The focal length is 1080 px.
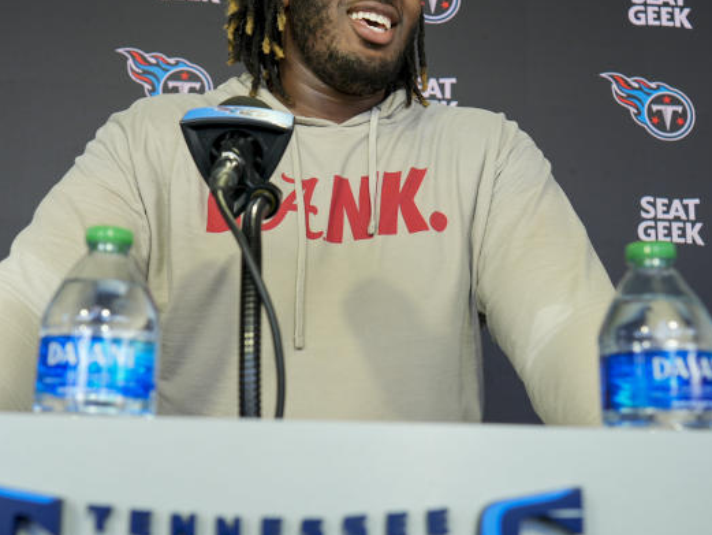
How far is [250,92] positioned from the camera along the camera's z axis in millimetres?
1543

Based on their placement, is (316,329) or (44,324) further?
(316,329)

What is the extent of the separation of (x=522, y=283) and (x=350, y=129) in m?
0.39

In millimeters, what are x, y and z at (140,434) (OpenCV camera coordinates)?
(-114, 88, 564)

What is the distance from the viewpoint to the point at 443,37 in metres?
2.80

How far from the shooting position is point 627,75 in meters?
2.83

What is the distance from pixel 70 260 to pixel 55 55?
1.68 meters

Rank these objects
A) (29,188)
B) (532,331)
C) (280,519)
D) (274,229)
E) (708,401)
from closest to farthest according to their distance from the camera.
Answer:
(280,519), (708,401), (532,331), (274,229), (29,188)

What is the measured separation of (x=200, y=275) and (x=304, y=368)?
18cm

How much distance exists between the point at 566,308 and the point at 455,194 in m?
0.32

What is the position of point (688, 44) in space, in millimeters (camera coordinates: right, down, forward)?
(874, -587, 2880)

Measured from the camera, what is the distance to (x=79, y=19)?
2702 mm

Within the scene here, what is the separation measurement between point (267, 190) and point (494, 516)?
1.09 feet

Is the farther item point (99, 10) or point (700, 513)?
point (99, 10)

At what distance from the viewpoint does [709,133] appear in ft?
9.24

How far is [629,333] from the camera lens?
2.91ft

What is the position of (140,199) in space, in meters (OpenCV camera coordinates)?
(-0.28, -0.09, 1.36)

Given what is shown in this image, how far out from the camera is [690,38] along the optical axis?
2887mm

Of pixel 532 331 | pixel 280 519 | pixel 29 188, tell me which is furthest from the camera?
pixel 29 188

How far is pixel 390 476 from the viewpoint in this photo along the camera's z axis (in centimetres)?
57

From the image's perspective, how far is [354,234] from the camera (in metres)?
1.40

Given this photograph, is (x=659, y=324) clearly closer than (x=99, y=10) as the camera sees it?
Yes

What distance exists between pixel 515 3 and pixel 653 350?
7.39ft
